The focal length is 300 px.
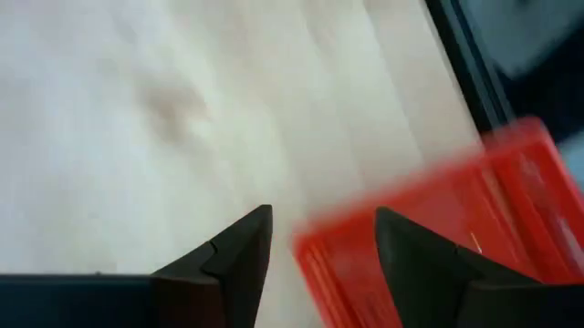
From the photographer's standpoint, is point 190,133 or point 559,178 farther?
point 190,133

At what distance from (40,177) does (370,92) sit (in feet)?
0.81

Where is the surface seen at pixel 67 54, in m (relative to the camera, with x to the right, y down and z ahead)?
(-0.172, -0.085, 0.220)

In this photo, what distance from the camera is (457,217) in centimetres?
20.6

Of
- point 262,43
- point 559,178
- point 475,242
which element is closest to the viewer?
point 559,178

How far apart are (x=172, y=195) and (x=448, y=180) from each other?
0.20 metres

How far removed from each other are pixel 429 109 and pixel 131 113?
22.1 cm

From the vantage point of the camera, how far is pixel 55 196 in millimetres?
208

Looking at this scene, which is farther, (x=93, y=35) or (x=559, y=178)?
(x=93, y=35)

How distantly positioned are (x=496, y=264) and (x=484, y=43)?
0.23 meters

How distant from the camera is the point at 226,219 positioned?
8.23 inches

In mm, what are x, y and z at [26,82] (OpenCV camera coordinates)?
(-200, -63, 217)

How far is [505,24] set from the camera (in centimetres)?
23.0

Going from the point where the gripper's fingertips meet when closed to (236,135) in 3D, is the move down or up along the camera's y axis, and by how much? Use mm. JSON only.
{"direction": "up", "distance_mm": 42}

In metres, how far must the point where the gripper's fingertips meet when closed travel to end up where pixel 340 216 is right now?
0.10

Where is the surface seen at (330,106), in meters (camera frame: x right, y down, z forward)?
(0.027, -0.045, 0.219)

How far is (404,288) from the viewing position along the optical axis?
0.08 metres

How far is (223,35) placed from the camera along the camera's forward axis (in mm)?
224

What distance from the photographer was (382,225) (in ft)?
0.31

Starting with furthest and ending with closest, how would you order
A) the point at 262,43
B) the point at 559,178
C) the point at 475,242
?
the point at 262,43, the point at 475,242, the point at 559,178

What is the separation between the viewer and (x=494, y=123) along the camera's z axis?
219mm

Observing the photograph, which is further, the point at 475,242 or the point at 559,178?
the point at 475,242

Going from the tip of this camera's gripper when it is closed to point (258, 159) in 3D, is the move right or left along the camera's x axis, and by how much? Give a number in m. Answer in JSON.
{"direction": "left", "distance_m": 0.036}

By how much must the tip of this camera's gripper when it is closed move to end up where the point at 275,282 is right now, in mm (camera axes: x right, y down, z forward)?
(-24, 62, 95)

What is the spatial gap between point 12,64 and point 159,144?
0.418 ft

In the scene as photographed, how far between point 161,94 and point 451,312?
8.71 inches

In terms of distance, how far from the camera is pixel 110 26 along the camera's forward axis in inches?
8.78
